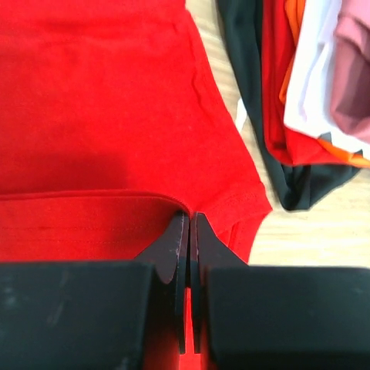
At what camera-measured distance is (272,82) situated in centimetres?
23.1

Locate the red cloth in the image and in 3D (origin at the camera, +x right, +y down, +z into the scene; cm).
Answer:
(71, 100), at (-6.6, -5.0, 17.9)

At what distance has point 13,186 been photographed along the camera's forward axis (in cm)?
16.6

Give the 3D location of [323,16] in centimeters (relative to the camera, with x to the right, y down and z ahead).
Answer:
(9.2, -11.2, 19.6)

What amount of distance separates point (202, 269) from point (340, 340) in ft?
0.16

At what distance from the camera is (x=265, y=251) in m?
0.27

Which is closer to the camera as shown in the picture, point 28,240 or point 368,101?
point 28,240

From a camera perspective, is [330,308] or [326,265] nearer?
[330,308]

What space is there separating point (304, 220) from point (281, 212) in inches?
1.35

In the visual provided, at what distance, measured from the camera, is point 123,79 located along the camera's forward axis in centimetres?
19.2

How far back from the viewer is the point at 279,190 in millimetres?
264

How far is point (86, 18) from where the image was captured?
0.18 metres

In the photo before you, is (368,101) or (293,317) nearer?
(293,317)

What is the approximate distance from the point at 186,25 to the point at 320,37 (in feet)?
0.30

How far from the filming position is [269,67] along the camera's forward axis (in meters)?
0.23

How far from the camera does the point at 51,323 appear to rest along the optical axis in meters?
0.03

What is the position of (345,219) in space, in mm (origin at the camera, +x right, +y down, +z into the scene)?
(181, 39, 332)

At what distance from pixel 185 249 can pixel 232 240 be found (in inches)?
5.54
